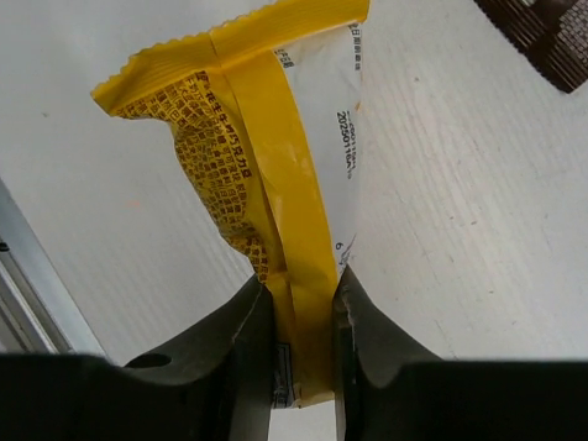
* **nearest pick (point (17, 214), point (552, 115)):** Point (552, 115)
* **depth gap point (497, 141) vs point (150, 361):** 13.9 cm
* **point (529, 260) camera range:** 22.0 cm
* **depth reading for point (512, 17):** 20.0 cm
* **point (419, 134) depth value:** 21.6 cm
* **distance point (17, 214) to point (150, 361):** 21.9 cm
